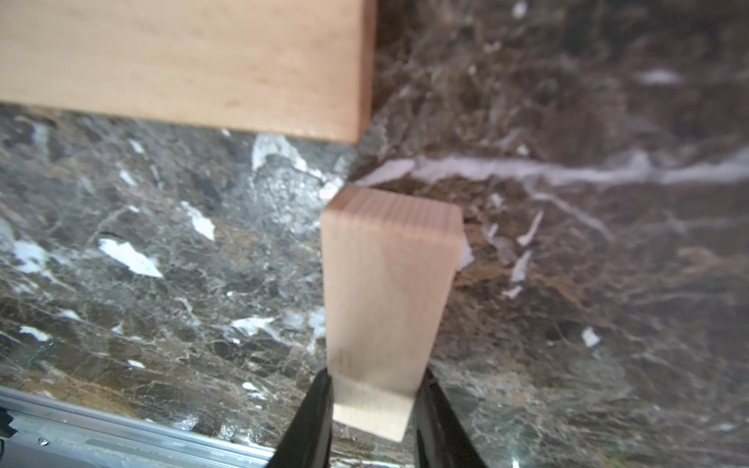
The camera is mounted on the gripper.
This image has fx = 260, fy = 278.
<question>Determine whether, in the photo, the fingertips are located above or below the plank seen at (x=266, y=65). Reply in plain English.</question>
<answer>In the photo, the fingertips are below the plank seen at (x=266, y=65).</answer>
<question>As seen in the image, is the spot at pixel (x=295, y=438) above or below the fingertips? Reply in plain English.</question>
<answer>The spot at pixel (x=295, y=438) appears below the fingertips in the image.</answer>
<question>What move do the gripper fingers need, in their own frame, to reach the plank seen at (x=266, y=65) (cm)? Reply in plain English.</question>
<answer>Should be 1.7 centimeters to the left, 9.2 centimeters up and 1.6 centimeters back.</answer>
